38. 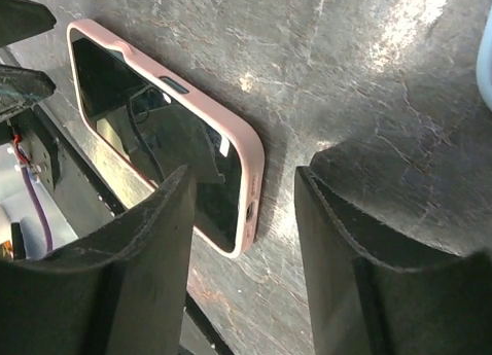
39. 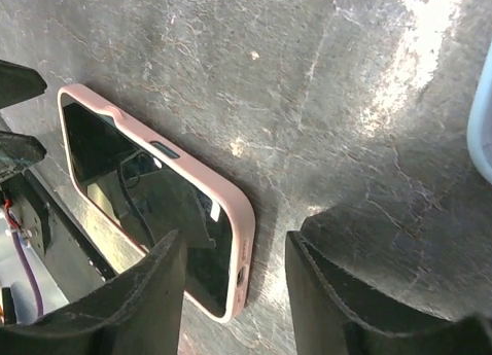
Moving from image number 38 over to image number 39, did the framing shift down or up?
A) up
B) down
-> A)
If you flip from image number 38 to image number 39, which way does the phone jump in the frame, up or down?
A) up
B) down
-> B)
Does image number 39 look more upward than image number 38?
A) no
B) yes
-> B)
